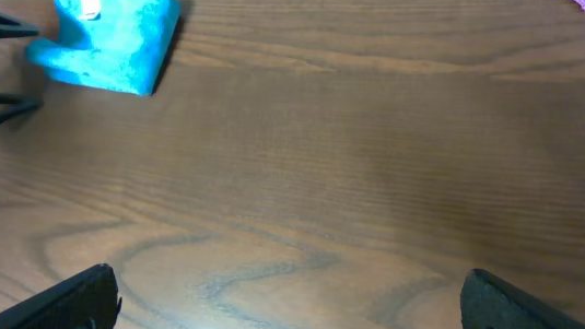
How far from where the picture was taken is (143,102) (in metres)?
0.383

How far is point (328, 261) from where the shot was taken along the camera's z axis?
28.1 cm

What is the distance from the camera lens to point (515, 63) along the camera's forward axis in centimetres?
31.5

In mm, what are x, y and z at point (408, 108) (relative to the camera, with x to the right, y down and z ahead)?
(103, -50, 319)

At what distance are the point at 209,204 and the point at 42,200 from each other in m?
0.188

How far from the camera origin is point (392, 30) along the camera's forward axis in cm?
35.5

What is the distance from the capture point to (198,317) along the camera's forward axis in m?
0.284

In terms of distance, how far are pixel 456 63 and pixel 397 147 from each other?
100 mm

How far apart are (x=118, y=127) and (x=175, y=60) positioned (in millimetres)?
97

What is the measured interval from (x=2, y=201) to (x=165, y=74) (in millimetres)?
220

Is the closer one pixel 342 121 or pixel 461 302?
pixel 461 302

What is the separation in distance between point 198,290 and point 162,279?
0.118ft

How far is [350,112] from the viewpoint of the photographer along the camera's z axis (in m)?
0.329

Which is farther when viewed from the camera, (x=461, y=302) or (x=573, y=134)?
(x=573, y=134)

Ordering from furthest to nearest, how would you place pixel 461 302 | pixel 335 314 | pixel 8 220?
pixel 8 220
pixel 335 314
pixel 461 302

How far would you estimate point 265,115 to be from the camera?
34.6 cm

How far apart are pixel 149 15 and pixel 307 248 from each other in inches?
11.75

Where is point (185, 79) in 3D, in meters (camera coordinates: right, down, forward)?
(-0.117, -0.093, 0.384)

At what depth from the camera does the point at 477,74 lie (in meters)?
0.318

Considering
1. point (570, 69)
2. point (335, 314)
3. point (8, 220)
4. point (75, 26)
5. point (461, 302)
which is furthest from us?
point (75, 26)

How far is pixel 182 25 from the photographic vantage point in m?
0.417

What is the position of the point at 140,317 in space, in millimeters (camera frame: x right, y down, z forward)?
(-128, 129, 293)

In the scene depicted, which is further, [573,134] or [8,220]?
[8,220]
